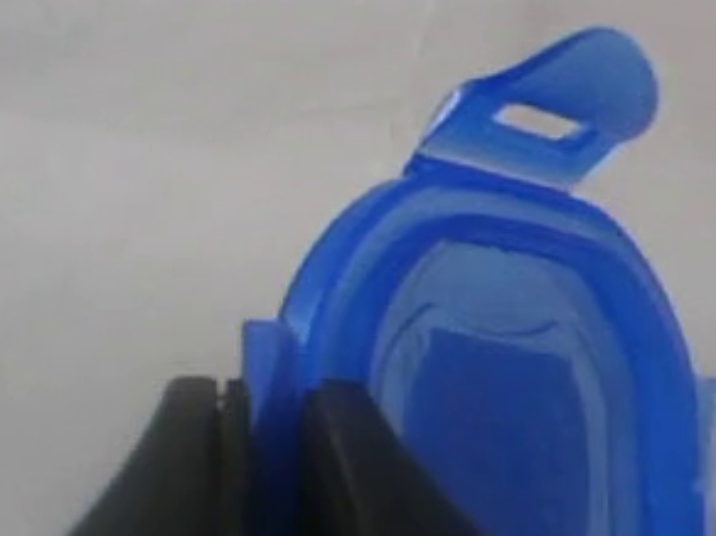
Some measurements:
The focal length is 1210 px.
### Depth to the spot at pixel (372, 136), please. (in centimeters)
54.8 cm

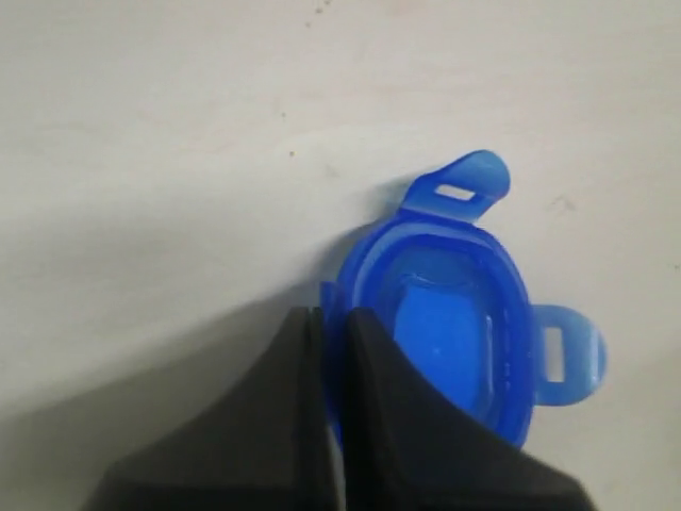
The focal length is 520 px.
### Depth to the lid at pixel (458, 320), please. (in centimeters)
16.1 cm

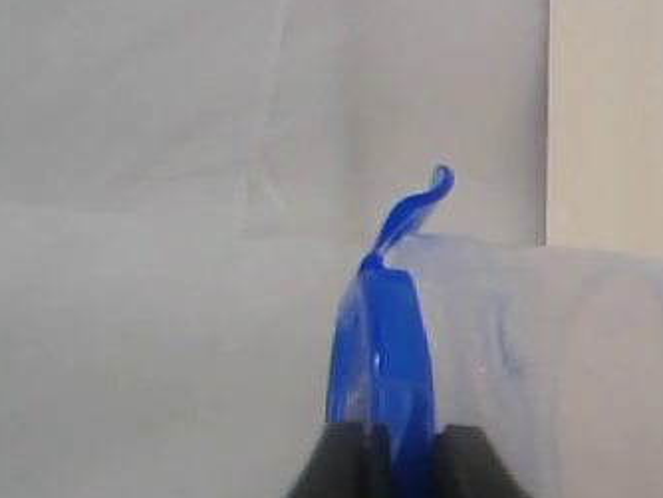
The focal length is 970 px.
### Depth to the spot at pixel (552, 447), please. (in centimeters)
14.1 cm

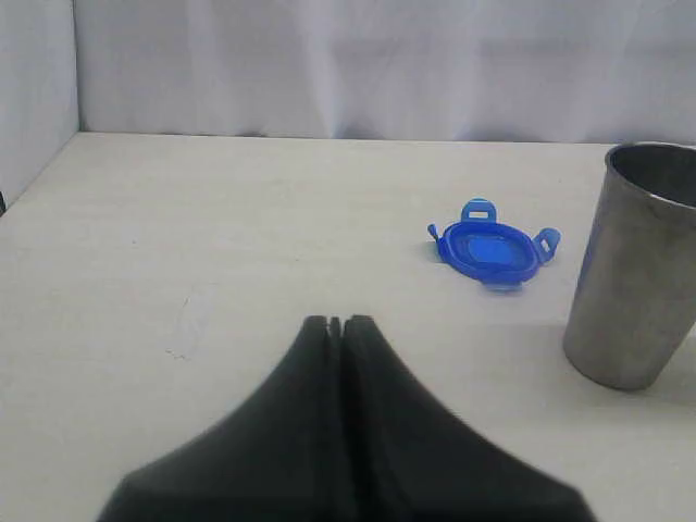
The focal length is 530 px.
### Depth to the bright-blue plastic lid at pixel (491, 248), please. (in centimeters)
48.0 cm

